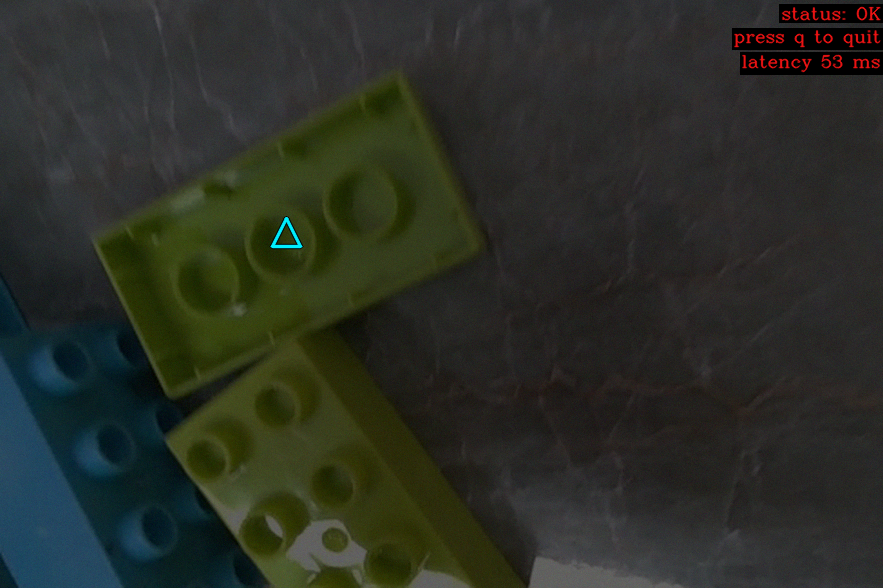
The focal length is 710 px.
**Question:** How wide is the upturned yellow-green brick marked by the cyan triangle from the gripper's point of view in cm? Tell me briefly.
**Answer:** 3.2 centimeters

